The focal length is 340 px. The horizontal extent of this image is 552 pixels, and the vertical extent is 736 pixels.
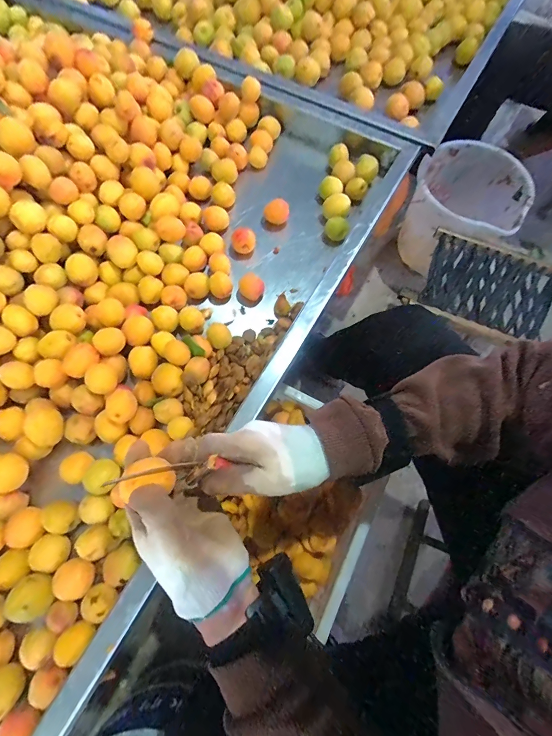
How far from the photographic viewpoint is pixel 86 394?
43.2 centimetres

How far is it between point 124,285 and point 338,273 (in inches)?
12.44

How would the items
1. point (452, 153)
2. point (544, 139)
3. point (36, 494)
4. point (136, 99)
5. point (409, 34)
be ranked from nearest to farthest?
point (36, 494) < point (136, 99) < point (409, 34) < point (452, 153) < point (544, 139)

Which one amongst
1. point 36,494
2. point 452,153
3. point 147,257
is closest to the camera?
point 36,494

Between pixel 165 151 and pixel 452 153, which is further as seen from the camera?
pixel 452 153

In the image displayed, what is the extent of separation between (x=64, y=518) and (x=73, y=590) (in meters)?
0.08

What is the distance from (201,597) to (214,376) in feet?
0.87

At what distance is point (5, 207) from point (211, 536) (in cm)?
48.4

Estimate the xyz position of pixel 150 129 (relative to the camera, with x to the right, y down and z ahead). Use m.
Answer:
(-0.204, -0.387, 0.556)

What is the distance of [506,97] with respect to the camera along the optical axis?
0.98 meters

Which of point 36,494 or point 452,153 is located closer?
point 36,494

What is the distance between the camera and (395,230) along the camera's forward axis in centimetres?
98.9

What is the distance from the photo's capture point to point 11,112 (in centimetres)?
45.1

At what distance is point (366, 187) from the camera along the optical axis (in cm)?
57.6

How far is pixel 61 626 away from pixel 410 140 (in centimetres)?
83.6

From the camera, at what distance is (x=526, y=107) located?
998 mm

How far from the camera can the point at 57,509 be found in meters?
0.41

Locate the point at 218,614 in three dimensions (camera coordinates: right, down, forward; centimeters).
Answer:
(-4.5, 19.6, 27.3)

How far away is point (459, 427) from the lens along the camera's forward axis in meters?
0.33

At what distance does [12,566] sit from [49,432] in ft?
0.48

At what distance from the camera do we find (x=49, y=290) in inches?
18.02

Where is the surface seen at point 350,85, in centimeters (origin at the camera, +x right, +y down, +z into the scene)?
(14.5, -55.2, 67.0)

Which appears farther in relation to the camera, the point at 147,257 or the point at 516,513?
the point at 147,257
